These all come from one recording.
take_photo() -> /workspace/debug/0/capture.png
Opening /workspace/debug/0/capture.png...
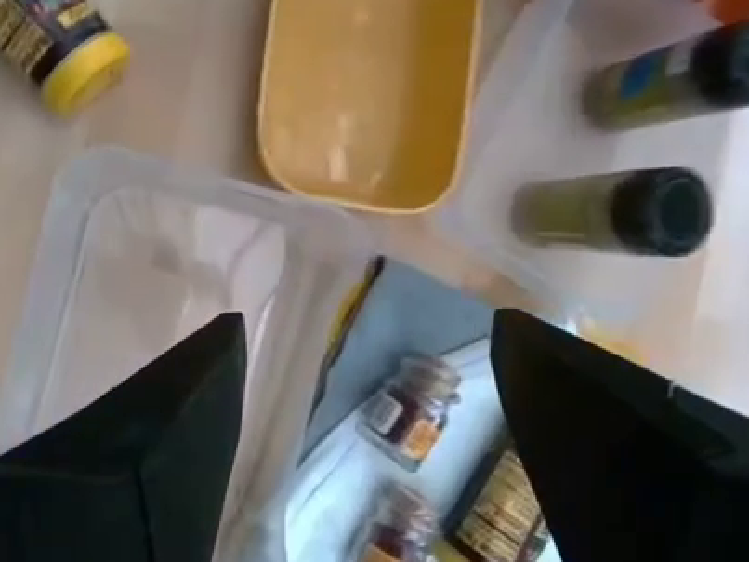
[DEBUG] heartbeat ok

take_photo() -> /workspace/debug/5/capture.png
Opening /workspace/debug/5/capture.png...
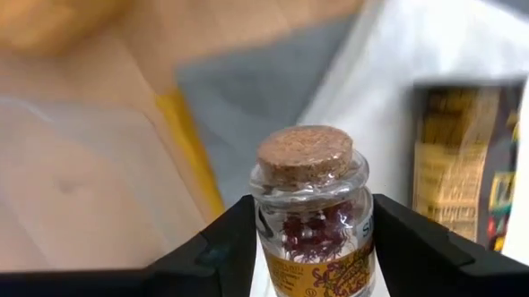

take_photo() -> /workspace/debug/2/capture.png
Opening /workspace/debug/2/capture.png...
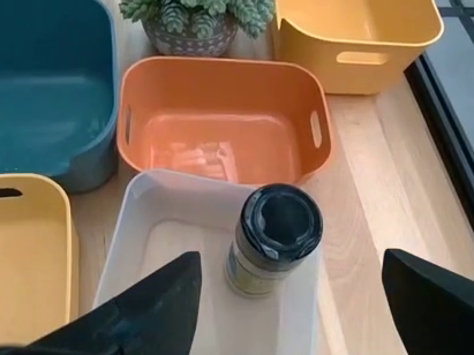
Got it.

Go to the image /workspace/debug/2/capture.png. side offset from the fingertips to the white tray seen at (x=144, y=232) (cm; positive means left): 9.5
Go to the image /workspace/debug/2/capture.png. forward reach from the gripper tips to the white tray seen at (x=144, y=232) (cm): 16.4
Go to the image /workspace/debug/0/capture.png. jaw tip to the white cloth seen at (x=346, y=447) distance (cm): 25.5
